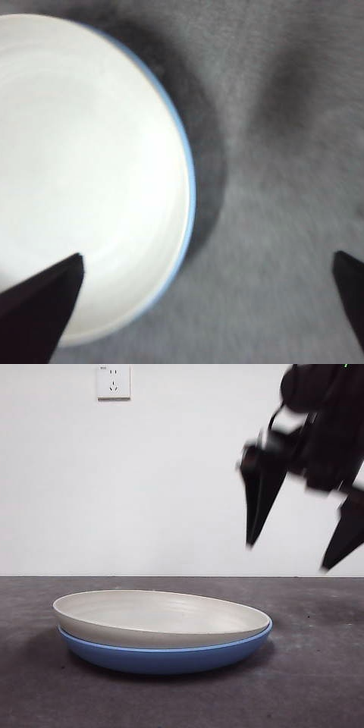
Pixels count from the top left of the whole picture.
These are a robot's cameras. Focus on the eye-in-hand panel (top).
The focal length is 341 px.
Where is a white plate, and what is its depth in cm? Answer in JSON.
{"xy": [57, 166], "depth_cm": 22.5}
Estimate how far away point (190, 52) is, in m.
0.199
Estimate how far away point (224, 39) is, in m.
0.192
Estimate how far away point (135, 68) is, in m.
0.179
